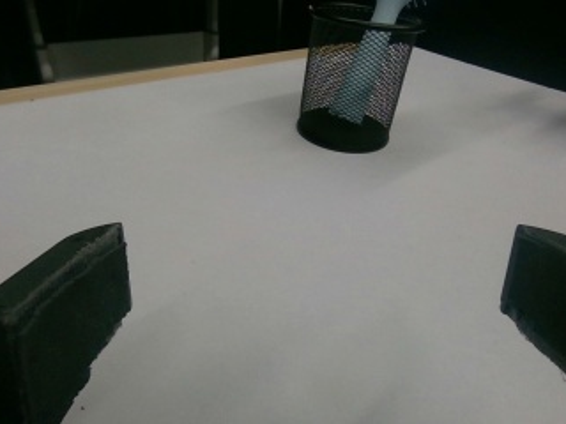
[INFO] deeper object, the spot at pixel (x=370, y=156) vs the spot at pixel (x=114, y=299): the spot at pixel (x=370, y=156)
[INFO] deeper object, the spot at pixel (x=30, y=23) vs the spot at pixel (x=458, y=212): the spot at pixel (x=30, y=23)
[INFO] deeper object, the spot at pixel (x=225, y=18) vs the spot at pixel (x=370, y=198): the spot at pixel (x=225, y=18)
